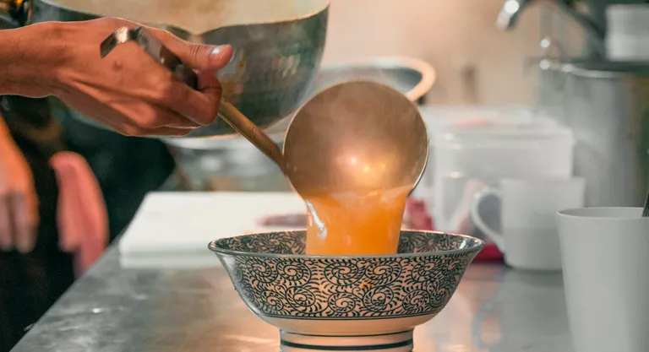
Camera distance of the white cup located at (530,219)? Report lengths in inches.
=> 53.2 in
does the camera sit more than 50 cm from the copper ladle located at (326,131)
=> Yes
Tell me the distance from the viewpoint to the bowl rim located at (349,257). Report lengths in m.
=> 0.972 m
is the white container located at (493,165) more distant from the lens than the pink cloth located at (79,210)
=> No
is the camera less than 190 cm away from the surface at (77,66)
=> Yes
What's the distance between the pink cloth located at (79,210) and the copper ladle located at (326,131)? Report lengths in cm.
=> 111.6 cm
